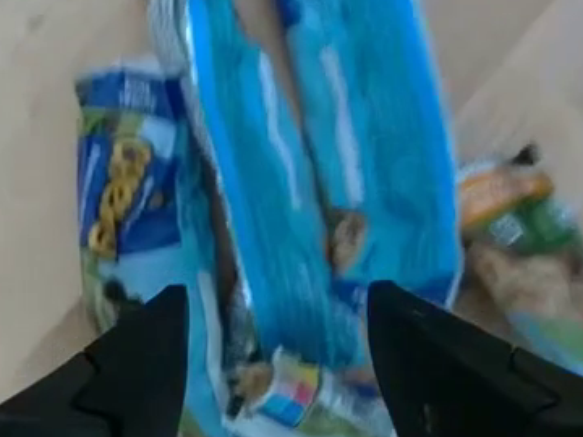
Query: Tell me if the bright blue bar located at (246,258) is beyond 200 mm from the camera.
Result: nope
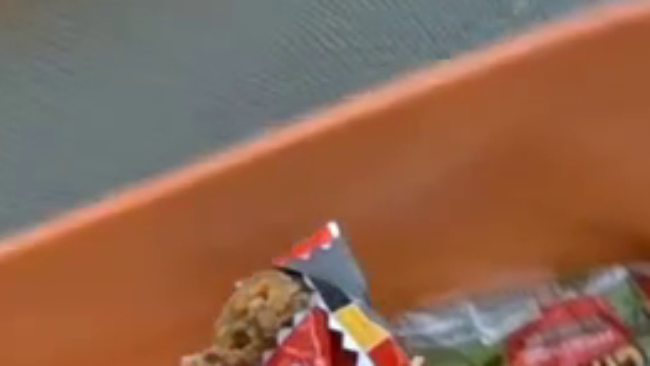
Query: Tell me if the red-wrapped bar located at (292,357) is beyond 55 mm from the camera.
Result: yep
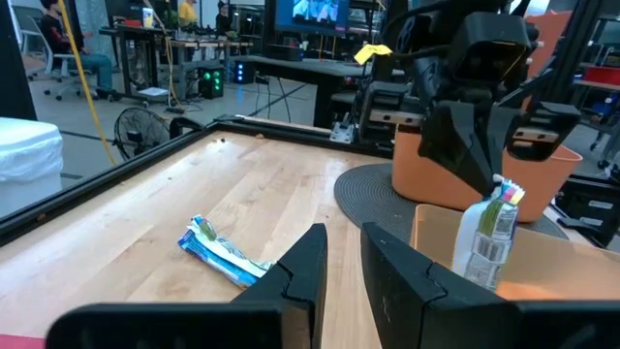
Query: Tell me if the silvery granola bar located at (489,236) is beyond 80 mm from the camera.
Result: yep
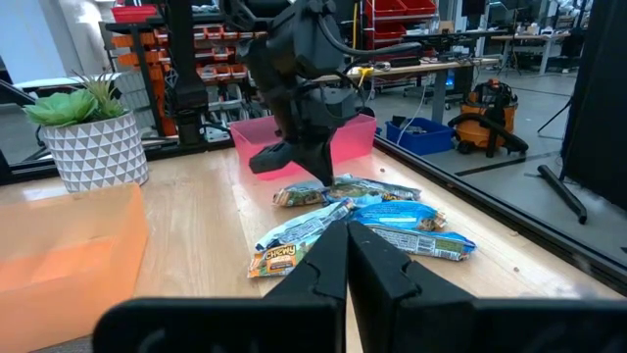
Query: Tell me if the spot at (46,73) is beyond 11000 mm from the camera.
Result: nope
